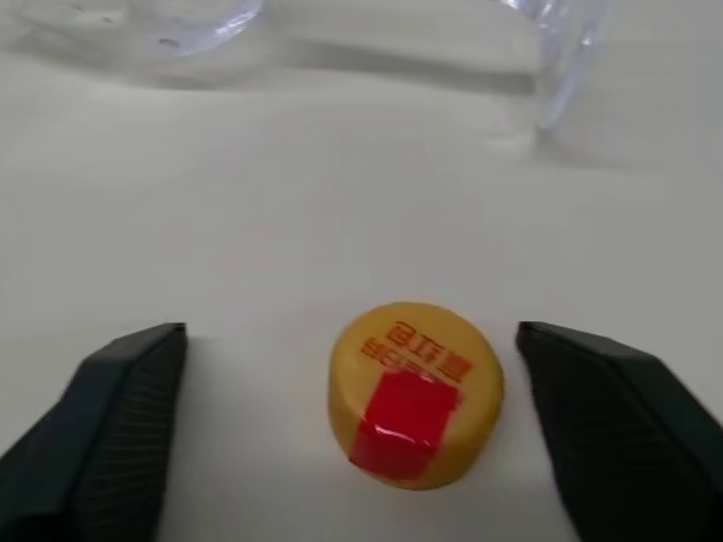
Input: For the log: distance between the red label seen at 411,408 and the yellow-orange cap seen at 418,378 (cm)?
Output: Somewhere around 0.5 cm.
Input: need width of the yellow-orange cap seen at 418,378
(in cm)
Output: My estimate is 2.8 cm.
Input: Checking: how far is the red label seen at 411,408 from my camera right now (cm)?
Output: That's 8.5 cm.
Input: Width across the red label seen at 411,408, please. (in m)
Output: 0.012 m or so.
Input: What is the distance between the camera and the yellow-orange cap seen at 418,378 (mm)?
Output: Maybe 88 mm.
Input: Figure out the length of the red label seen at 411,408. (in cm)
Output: 1.8 cm or so.
